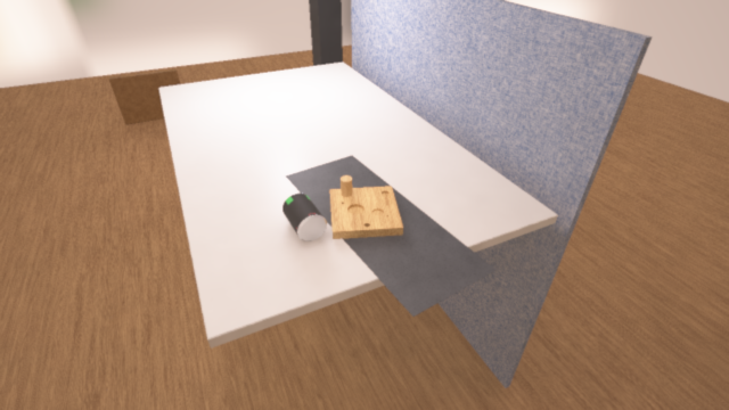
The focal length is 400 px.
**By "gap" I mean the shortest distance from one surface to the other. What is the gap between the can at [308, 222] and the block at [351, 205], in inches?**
0.5

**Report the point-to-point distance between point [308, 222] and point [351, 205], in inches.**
6.2

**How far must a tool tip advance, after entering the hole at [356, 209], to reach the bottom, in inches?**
0.4

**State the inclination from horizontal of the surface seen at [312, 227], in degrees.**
90

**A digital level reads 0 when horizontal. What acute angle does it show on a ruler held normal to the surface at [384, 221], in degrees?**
89

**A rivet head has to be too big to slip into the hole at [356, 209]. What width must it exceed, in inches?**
1.7

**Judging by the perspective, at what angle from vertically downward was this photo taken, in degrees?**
54

